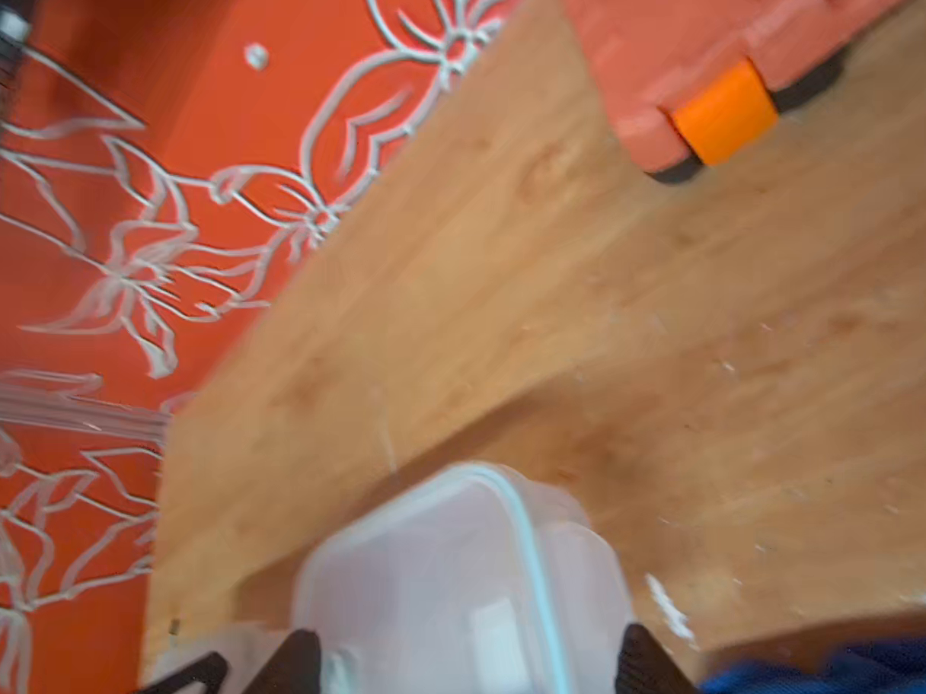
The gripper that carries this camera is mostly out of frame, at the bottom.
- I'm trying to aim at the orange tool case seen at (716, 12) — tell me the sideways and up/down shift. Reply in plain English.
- Go 4.2 inches to the right and 4.6 inches up.
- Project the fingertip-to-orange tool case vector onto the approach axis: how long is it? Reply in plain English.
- About 8.0 inches, forward only.
